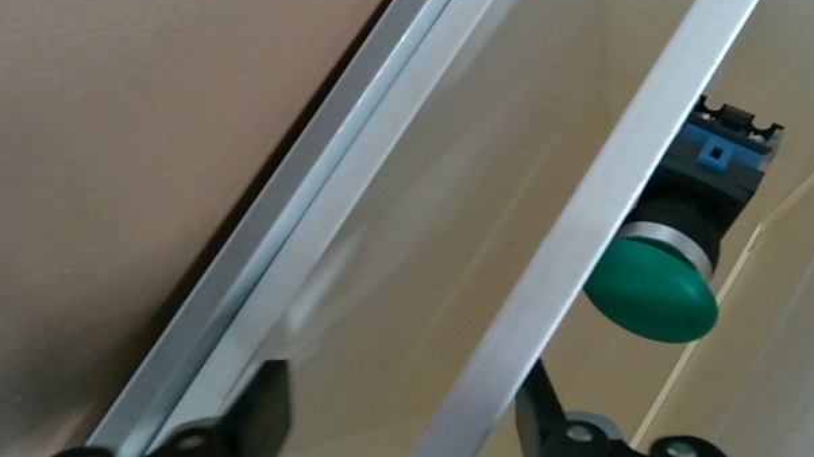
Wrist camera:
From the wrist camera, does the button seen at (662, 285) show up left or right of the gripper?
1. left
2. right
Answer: 2. right
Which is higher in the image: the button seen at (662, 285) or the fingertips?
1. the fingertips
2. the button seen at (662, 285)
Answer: 2. the button seen at (662, 285)
